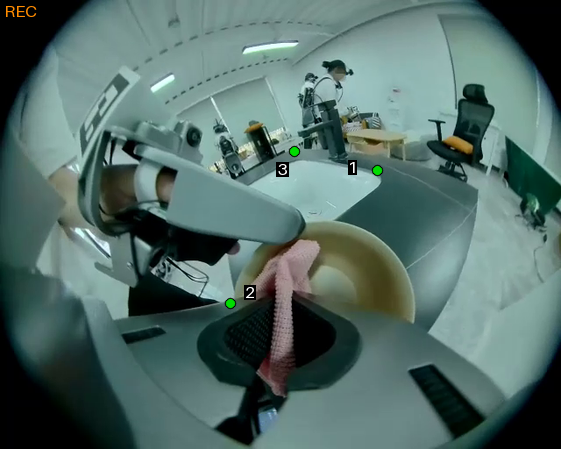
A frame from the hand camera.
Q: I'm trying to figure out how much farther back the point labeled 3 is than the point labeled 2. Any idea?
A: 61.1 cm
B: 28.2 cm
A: A
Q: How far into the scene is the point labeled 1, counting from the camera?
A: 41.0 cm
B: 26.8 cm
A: B
